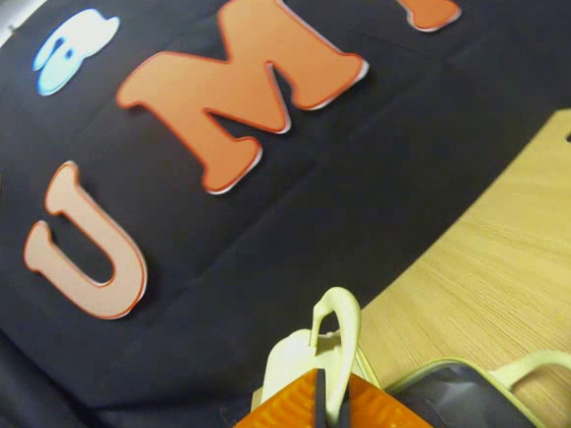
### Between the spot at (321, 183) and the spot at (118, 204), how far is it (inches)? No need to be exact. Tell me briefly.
I get 12 inches.

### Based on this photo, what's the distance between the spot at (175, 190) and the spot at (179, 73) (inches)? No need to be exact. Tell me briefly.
I'd say 7 inches.

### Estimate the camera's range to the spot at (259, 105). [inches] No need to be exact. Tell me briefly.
I'd estimate 16 inches.

